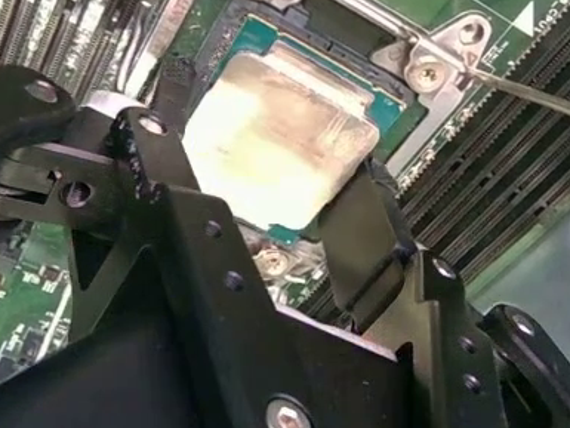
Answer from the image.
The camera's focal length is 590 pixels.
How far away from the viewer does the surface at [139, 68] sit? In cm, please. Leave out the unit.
13.9
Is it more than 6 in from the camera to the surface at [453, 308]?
Nope.
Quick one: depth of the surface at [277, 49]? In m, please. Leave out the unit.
0.134
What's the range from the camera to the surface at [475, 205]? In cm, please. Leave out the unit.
17.2
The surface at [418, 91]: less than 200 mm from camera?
Yep.
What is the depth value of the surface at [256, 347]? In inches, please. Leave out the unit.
2.8
